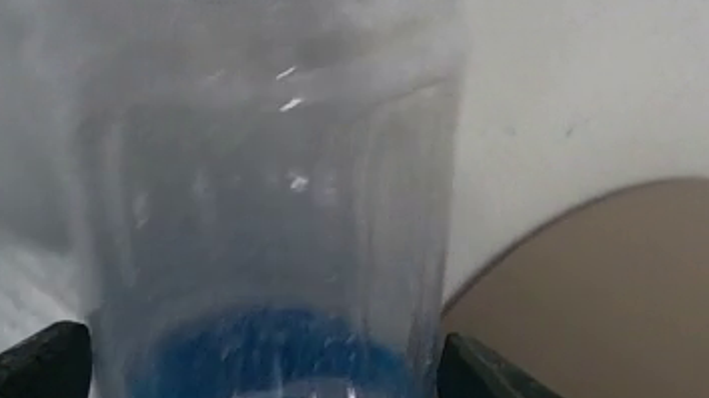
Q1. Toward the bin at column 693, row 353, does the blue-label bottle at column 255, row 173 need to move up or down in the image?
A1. down

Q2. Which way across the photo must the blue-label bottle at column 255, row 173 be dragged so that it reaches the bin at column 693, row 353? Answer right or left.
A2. right

